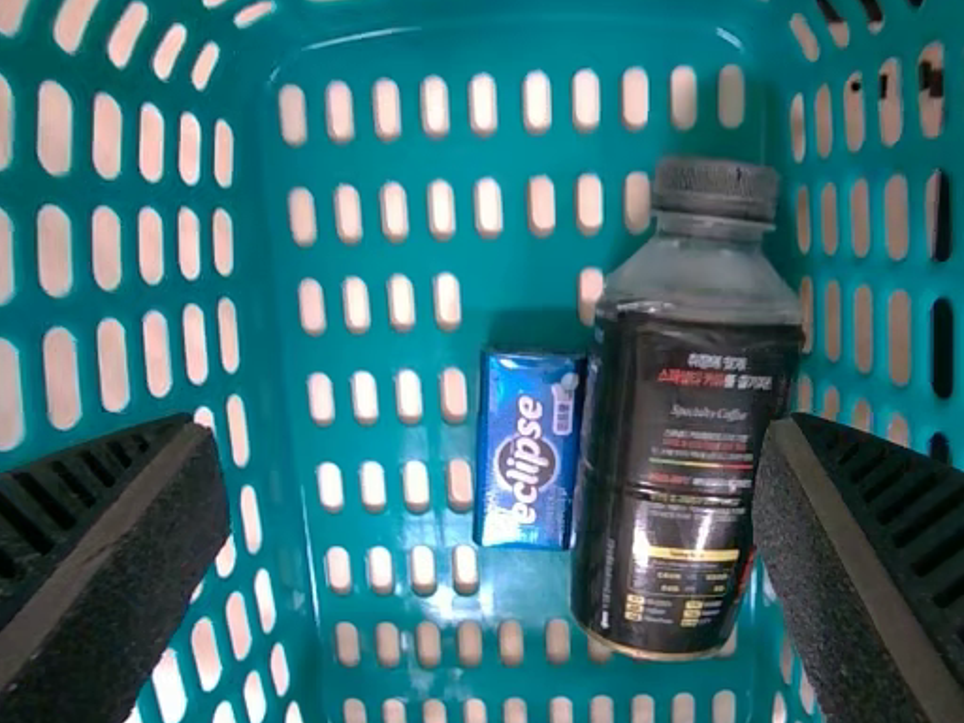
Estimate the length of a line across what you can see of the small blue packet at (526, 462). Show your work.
True size ~ 7.6 cm
Edges: (520, 547), (535, 350)
Size in the image = sqrt((535 - 520)**2 + (547 - 350)**2) = 198 px
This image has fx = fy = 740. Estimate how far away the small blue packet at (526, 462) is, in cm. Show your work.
Distance from the camera = focal length * true size / size in the image = 740 * 7.6 / 198 = 28.4 cm
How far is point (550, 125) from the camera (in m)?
0.27
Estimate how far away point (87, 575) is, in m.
0.08
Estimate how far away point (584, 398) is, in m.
0.27
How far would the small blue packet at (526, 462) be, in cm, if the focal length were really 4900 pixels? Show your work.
Distance from the camera = focal length * true size / size in the image = 4900 * 7.6 / 198 = 188.1 cm
